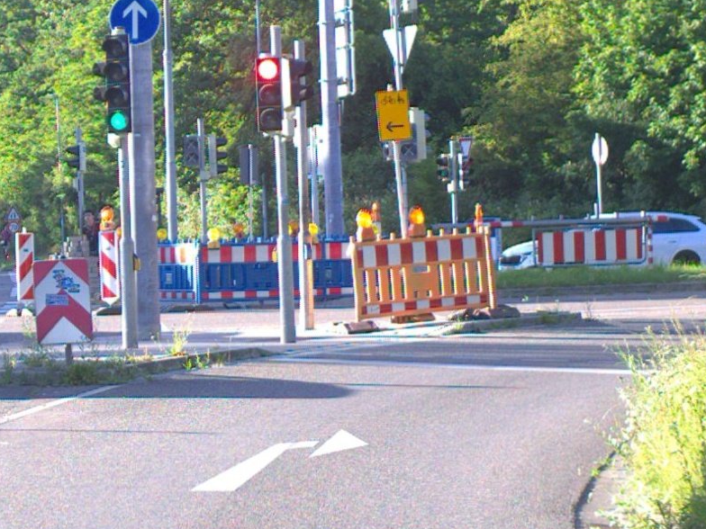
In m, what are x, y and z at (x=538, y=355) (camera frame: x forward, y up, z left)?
(31.51, -0.92, -1.88)

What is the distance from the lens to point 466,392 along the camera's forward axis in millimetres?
26082

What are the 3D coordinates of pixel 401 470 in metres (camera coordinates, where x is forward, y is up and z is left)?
(18.89, -1.25, -0.29)

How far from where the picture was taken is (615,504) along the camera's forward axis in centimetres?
1710

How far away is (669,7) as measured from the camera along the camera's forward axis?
264ft

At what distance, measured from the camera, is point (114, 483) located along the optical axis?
18.1 metres

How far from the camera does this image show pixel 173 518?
16.1 meters

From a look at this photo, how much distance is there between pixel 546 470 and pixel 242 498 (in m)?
2.43

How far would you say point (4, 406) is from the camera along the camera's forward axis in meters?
24.8

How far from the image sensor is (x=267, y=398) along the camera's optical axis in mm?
25403

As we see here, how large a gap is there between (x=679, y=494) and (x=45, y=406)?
9.90 m

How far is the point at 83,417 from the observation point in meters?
23.6

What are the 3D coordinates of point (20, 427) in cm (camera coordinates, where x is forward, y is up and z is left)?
(2275, -120, 246)

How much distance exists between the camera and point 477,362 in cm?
3035
